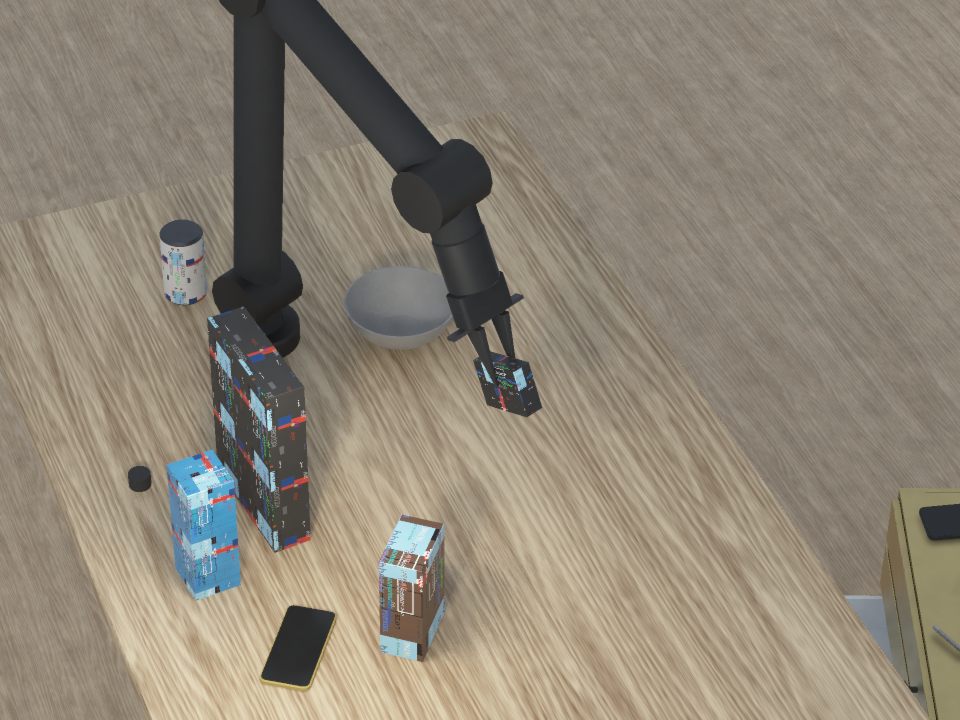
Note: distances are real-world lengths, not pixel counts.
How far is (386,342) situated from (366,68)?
56.4cm

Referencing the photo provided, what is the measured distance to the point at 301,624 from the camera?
3714 millimetres

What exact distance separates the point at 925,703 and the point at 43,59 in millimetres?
3034

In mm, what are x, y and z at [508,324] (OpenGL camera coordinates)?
(39, 49, -3771)

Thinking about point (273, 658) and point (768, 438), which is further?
point (768, 438)

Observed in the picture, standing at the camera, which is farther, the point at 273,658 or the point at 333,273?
the point at 333,273

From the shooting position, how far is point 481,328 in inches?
147.42

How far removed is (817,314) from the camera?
225.16 inches

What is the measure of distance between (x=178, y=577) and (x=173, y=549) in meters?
0.06

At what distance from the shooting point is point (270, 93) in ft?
12.57

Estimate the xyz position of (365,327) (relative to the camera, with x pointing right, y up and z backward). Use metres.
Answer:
(-0.174, 0.049, -4.185)

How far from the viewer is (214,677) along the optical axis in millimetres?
3650

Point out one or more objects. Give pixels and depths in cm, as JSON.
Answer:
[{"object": "box", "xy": [411, 588], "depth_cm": 358.9}]

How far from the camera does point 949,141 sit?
619.0cm

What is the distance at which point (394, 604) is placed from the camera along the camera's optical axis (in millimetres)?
3619

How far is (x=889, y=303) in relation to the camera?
5749 mm

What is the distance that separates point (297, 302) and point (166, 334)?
0.21m
